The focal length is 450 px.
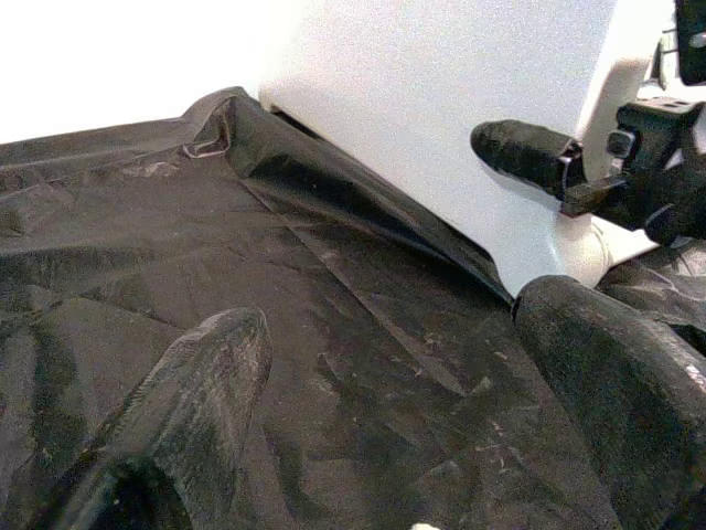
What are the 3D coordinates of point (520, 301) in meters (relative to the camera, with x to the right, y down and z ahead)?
(0.037, 0.008, 0.101)

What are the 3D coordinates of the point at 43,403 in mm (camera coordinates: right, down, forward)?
(-134, 59, 189)

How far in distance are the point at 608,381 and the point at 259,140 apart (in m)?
0.366

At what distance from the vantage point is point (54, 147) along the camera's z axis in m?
0.375

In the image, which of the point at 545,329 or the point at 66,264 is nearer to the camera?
the point at 545,329

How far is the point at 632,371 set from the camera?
6.6cm

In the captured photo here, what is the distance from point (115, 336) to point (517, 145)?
22.1cm

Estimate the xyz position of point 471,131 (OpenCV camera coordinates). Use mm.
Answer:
(65, -76, 257)

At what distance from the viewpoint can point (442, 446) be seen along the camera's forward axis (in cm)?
19.3

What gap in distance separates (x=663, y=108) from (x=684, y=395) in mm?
168

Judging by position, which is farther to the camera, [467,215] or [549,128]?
[467,215]

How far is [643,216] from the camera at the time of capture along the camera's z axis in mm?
196

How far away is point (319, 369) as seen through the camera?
0.225 metres

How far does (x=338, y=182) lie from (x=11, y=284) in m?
0.211

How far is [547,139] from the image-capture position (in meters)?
0.207

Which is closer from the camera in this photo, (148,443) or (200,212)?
(148,443)

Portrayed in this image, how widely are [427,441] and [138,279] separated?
185mm

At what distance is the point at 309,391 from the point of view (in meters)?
0.213

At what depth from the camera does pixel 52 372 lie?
0.663 ft

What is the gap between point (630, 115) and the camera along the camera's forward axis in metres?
0.186

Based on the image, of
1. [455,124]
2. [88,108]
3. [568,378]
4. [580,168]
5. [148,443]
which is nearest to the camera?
[148,443]

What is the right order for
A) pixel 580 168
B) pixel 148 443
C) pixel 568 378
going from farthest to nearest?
1. pixel 580 168
2. pixel 568 378
3. pixel 148 443

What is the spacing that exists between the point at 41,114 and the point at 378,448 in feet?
1.421
